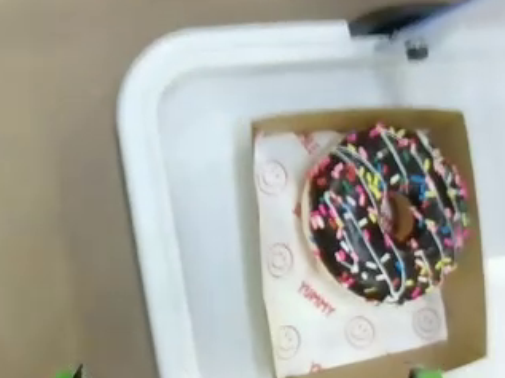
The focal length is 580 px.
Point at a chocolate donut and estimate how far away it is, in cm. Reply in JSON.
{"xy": [381, 166], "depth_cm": 28.1}
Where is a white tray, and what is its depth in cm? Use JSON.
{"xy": [199, 83], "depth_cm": 28.7}
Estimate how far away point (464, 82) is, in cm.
34.2
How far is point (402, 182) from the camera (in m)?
0.286
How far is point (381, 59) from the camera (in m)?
0.314
